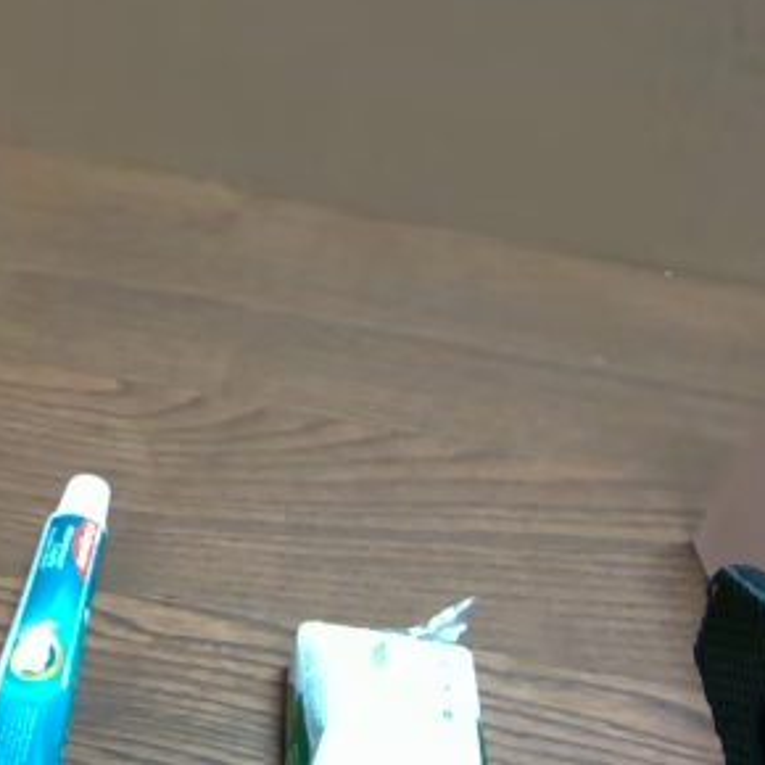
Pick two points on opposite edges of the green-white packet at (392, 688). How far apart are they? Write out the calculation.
Physical span ≈ 5.7 cm
Opposite edges: (289, 697), (475, 681)
Span in the image = √((475 − 289)² + (697 − 681)²) = 187 px
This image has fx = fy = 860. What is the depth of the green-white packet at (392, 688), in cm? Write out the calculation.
Depth = focal length × physical span ÷ span in the image = 860 × 5.7 ÷ 187 = 26.2 cm
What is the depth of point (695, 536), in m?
0.379
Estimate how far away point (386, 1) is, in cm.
54.9
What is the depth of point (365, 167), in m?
0.607
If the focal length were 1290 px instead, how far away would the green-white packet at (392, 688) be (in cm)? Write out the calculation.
Depth = focal length × physical span ÷ span in the image = 1290 × 5.7 ÷ 187 = 39.3 cm
